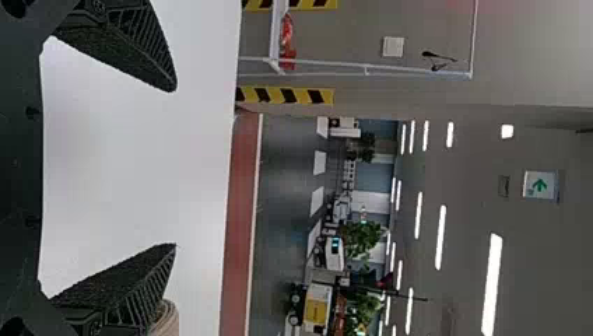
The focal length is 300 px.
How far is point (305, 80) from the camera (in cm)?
205.3
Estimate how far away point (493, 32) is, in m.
1.80
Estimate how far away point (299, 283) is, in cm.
614.3
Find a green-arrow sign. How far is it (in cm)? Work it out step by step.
Pixel: (541, 185)
Edge pixels: (540, 171), (540, 198)
Apparent size = 198 - 171 = 27 px
True size ~ 22.7 cm
Depth = focal length * true size / apparent size = 300 * 22.7 / 27 = 252.2 cm
